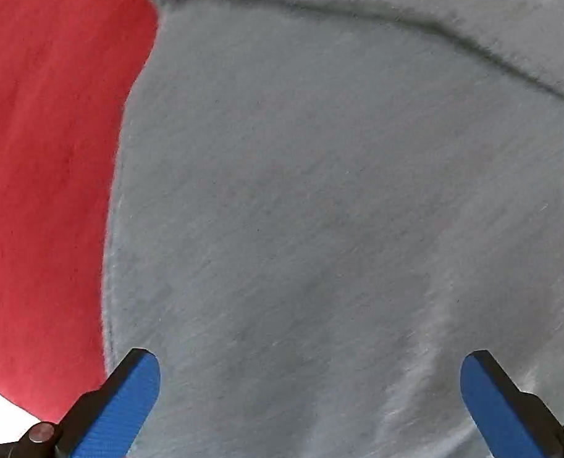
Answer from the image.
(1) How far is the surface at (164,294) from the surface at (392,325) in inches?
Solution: 4.0 inches.
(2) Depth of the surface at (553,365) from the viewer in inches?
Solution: 5.5 inches.
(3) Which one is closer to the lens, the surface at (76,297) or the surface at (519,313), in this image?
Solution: The surface at (519,313).
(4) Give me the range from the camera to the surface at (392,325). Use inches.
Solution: 6.1 inches.
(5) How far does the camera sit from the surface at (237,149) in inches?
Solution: 6.1 inches.
